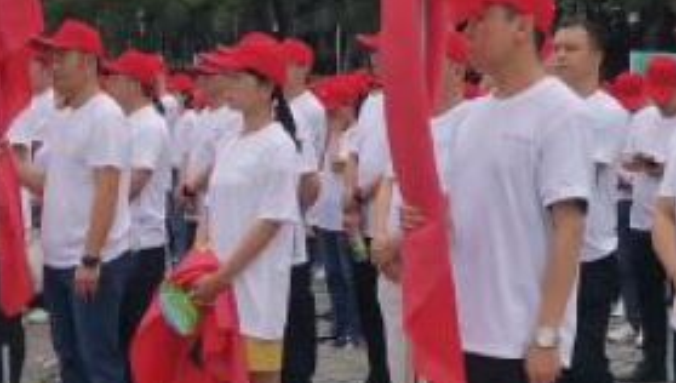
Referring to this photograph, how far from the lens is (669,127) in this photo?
8892mm

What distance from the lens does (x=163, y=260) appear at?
8316mm

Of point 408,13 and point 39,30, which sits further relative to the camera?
point 39,30

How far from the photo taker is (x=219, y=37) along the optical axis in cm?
4166

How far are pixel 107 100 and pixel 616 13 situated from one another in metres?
25.4

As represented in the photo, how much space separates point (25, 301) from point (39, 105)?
60.0 inches

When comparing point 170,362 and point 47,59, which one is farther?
point 47,59

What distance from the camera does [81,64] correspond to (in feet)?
21.6

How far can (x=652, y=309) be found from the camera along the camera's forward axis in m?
9.09

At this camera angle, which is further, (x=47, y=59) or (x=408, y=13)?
(x=47, y=59)

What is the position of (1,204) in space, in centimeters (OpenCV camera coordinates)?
(-164, 7, 674)

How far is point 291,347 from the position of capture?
7.24 metres

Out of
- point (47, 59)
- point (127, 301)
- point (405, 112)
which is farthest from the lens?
point (127, 301)

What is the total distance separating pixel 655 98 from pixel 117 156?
152 inches

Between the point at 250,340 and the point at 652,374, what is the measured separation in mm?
4195

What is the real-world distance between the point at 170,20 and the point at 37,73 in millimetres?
31388

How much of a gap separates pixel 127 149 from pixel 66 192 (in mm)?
416

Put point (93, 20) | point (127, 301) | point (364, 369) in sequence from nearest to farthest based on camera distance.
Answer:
point (127, 301) < point (364, 369) < point (93, 20)

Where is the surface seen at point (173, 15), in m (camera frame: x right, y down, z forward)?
(-4.68, -4.98, 39.13)

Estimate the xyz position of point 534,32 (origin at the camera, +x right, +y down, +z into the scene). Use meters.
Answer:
(0.59, -0.48, 4.21)

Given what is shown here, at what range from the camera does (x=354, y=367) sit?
9.69 meters

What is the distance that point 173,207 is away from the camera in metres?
13.5

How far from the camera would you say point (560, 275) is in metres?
4.05
